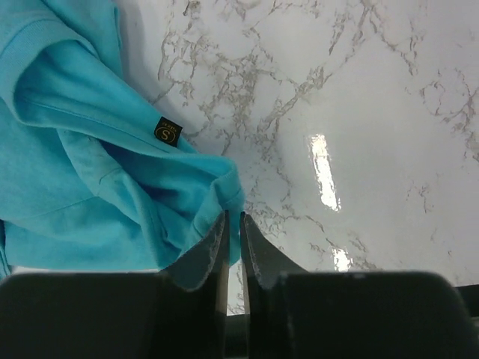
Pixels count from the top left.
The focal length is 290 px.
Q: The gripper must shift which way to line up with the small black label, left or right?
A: left
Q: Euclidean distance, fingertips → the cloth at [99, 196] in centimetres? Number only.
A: 9.6
